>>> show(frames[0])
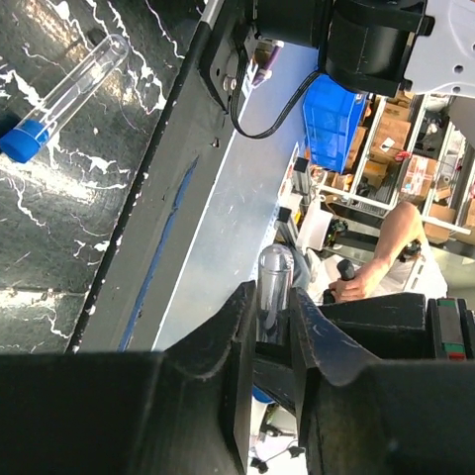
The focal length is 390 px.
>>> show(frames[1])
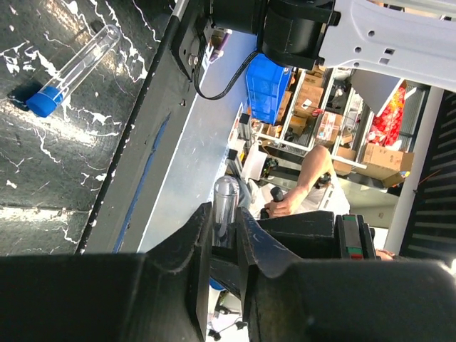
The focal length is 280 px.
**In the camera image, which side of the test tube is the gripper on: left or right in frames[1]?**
Right.

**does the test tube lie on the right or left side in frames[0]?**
Left.

